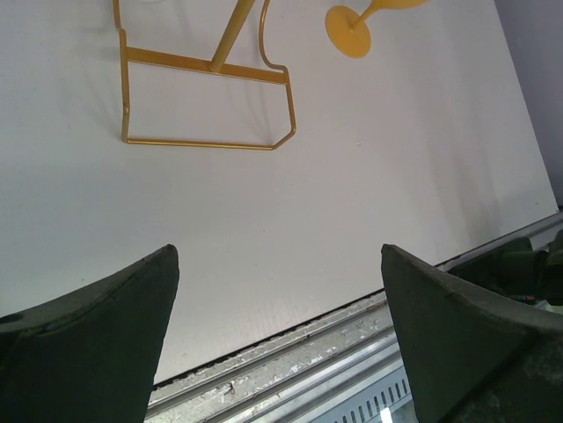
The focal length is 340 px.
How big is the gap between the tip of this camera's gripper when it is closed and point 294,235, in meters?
0.213

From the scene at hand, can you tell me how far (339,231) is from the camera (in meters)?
0.391

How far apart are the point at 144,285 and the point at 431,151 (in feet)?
1.557

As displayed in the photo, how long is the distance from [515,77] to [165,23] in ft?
2.130

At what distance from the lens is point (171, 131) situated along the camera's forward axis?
1.049 ft

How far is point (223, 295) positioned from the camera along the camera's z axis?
12.44 inches

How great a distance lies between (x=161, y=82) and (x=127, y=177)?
0.100m

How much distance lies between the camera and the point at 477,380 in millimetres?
77

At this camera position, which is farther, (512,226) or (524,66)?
(524,66)

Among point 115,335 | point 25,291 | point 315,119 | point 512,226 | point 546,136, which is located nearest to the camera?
point 115,335

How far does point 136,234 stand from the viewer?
290 millimetres

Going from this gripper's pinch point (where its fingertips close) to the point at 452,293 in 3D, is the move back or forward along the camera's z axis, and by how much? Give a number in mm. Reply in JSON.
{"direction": "back", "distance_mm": 58}

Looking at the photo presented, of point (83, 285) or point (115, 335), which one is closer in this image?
point (115, 335)

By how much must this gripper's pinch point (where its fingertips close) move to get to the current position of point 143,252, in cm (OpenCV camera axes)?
(-11.7, 1.6, 14.1)

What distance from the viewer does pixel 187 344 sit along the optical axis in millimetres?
294

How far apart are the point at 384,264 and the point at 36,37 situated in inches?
12.90

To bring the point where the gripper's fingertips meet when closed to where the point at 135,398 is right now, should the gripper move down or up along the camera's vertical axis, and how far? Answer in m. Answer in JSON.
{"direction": "down", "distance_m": 0.040}

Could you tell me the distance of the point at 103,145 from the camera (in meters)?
0.290

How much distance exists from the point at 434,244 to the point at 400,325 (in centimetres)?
37.1

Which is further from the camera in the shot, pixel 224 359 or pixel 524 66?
pixel 524 66

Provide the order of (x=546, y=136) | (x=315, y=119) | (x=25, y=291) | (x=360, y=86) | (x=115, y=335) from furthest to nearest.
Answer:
(x=546, y=136) → (x=360, y=86) → (x=315, y=119) → (x=25, y=291) → (x=115, y=335)

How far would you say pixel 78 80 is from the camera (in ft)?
0.951

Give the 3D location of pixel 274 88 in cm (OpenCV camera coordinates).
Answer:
(-1.1, -13.8, 38.3)

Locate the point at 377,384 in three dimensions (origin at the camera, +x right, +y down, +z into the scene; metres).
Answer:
(0.104, 0.191, 0.378)

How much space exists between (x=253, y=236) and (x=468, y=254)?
1.103 feet

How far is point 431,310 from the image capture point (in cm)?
10.0

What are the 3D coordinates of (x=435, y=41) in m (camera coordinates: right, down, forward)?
(0.243, -0.274, 0.547)
